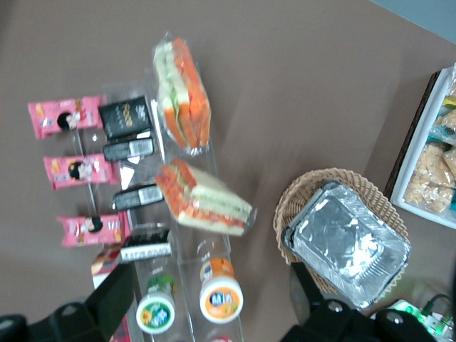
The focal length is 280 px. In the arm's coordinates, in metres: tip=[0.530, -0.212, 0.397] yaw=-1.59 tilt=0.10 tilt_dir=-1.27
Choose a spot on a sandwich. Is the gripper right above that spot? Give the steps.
Sandwich: at (203, 200)
Going straight down, the gripper lands at: (210, 203)
Offset right in the picture ≈ -0.007 m
Offset up in the picture ≈ 0.006 m
Picture right, in the arm's axes = (cos(yaw), sin(yaw)) = (cos(-1.59), sin(-1.59)) = (-0.019, -1.000)
Picture up, in the arm's axes = (-sin(yaw), cos(yaw)) = (1.000, -0.019)
Move = offset right × picture right + offset up × picture up = -0.007 × (-0.019, -1.000) + 0.006 × (1.000, -0.019) = (0.006, 0.007) m
Goal = tip + move = (0.530, -0.212) + (0.006, 0.007) = (0.536, -0.205) m
Distance to move = √(0.006² + 0.007²) = 0.009 m
Lined up (within 0.02 m)? 0.009 < 0.02, so yes
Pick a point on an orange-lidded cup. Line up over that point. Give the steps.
Orange-lidded cup: at (221, 300)
Going straight down, the gripper lands at: (210, 203)
Offset right in the picture ≈ 0.011 m
Offset up in the picture ≈ -0.125 m
Picture right, in the arm's axes = (cos(yaw), sin(yaw)) = (cos(-1.59), sin(-1.59)) = (-0.019, -1.000)
Picture up, in the arm's axes = (-sin(yaw), cos(yaw)) = (1.000, -0.019)
Move = offset right × picture right + offset up × picture up = 0.011 × (-0.019, -1.000) + (-0.125) × (1.000, -0.019) = (-0.125, -0.009) m
Goal = tip + move = (0.530, -0.212) + (-0.125, -0.009) = (0.405, -0.221) m
Distance to move = √((-0.125)² + (-0.009)²) = 0.125 m
Lined up before the move (within 0.02 m)? 0.125 ≥ 0.02, so no
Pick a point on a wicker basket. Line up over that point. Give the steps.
Wicker basket: at (303, 196)
Going straight down, the gripper lands at: (210, 203)
Offset right in the picture ≈ 0.183 m
Offset up in the picture ≈ -0.034 m, ignoring height (the point only appears above the landing spot because of the viewpoint)
Picture right, in the arm's axes = (cos(yaw), sin(yaw)) = (cos(-1.59), sin(-1.59)) = (-0.019, -1.000)
Picture up, in the arm's axes = (-sin(yaw), cos(yaw)) = (1.000, -0.019)
Move = offset right × picture right + offset up × picture up = 0.183 × (-0.019, -1.000) + (-0.034) × (1.000, -0.019) = (-0.037, -0.182) m
Goal = tip + move = (0.530, -0.212) + (-0.037, -0.182) = (0.493, -0.394) m
Distance to move = √((-0.037)² + (-0.182)²) = 0.186 m
Lined up before the move (within 0.02 m)? 0.186 ≥ 0.02, so no
